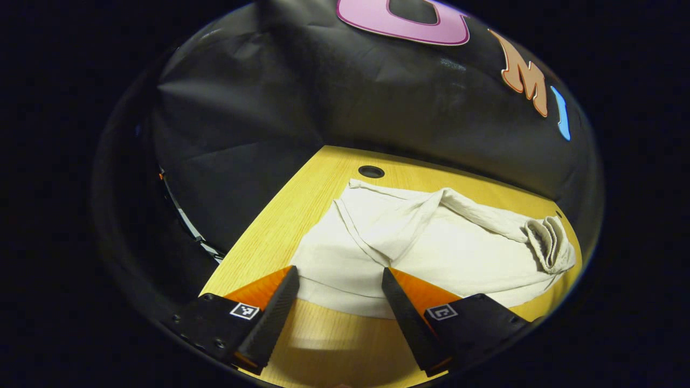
Input: depth from camera for the point at column 259, row 100
Report lengths in cm. A rough figure will do. Leave out the unit.
Output: 28
Input: Work out how far the point at column 419, row 82 is from the camera's viewpoint. Report lengths in cm. A rough figure will do. Leave out the unit.
Output: 25
Input: Looking at this photo, what's the depth of the point at column 297, row 168? Report lengths in cm. A rough figure will do. Leave out the unit.
Output: 43
Input: What's the depth to the point at column 407, row 235? Report lengths in cm. A rough figure will do. Leave out the unit.
Output: 18
Input: The point at column 266, row 167 and the point at column 374, row 270: distance? Report lengths in cm. A rough figure will do. Leave out the unit.
Output: 38
